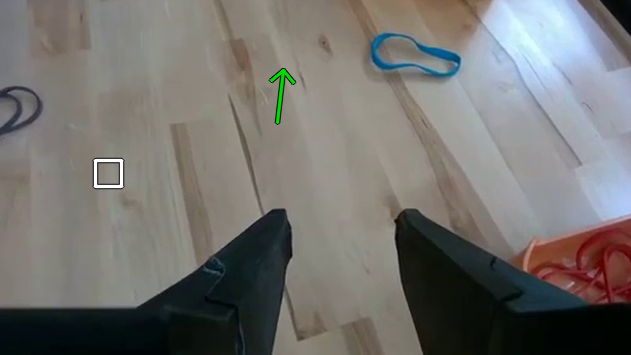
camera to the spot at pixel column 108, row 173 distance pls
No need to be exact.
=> 9in
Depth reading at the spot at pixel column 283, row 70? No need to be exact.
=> 11in
